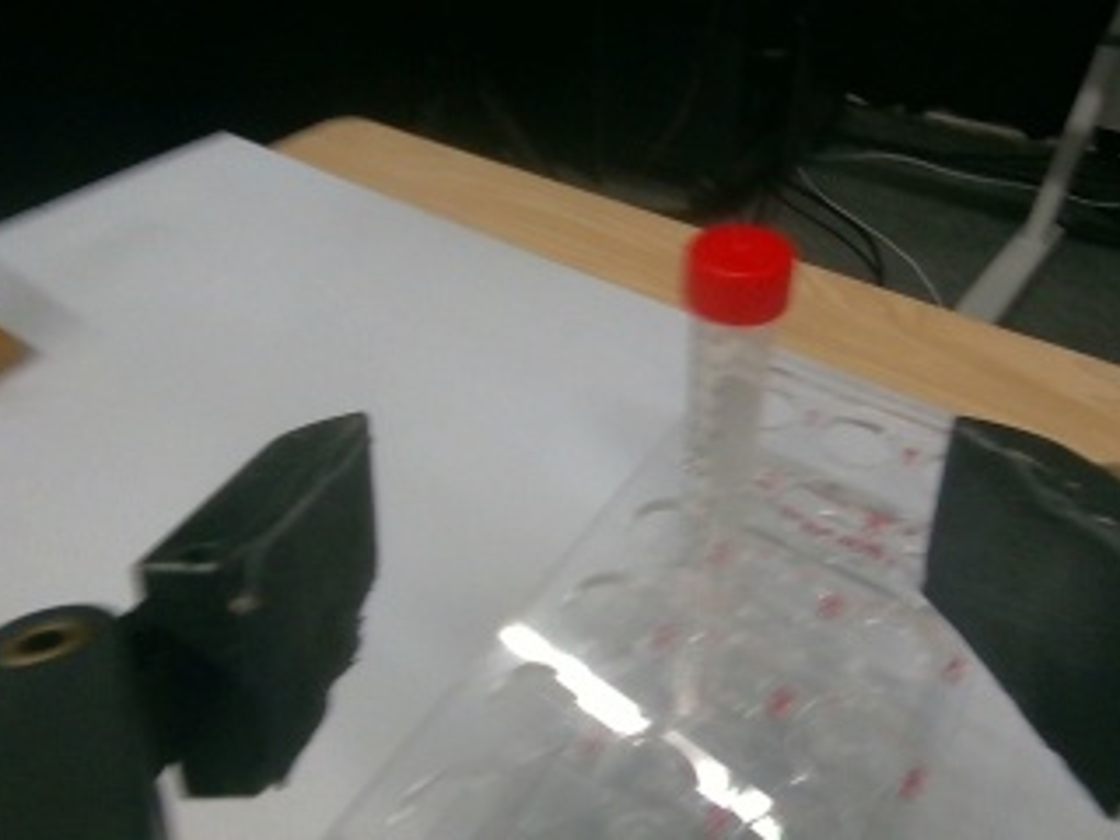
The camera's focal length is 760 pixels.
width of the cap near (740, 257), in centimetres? ~1.8 cm
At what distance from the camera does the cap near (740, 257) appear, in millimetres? ~140 mm
